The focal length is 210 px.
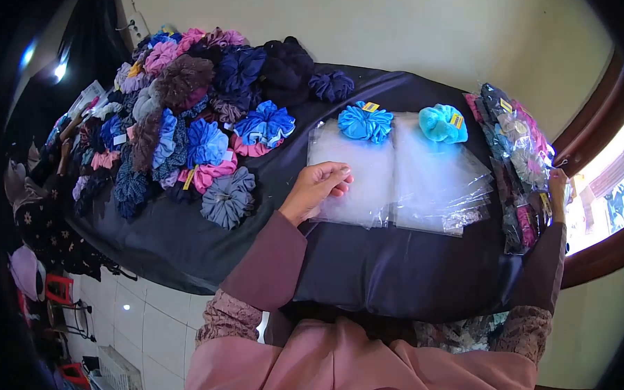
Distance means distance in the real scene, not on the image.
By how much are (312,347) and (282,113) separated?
491 mm

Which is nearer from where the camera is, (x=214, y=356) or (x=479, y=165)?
(x=214, y=356)

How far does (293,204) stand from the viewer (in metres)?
0.336

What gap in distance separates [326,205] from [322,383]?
0.308 m

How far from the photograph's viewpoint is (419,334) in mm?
670

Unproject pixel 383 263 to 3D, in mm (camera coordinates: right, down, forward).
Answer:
(129, 125, 360)

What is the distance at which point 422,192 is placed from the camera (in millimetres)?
392

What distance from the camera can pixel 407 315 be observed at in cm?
32.5

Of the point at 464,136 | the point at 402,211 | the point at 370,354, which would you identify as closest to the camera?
the point at 370,354

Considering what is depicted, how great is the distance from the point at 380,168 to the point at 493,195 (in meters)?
0.300

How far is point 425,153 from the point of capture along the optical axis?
1.441 ft

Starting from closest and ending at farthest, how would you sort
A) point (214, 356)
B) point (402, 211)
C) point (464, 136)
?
point (214, 356) < point (402, 211) < point (464, 136)

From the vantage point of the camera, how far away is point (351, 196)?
41.2cm

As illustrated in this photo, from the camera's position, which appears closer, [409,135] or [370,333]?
[370,333]

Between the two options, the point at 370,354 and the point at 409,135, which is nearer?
the point at 370,354

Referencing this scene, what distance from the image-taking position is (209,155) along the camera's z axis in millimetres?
409

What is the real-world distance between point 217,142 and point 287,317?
43.3 cm

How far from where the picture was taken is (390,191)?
0.403m

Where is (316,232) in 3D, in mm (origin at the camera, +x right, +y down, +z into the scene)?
(9, 69, 392)

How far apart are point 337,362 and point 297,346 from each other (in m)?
0.076

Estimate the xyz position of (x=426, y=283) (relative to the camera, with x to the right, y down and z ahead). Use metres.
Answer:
(0.215, 0.167, 0.337)

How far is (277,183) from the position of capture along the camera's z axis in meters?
0.455

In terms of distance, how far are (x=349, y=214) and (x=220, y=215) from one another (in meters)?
0.255
